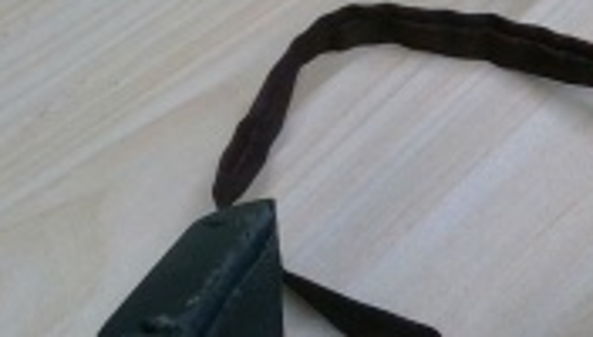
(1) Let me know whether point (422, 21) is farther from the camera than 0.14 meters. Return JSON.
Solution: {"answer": true}
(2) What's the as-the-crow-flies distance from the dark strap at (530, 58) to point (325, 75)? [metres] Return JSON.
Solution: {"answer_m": 0.057}
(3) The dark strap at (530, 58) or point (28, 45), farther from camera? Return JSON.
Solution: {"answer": "point (28, 45)"}
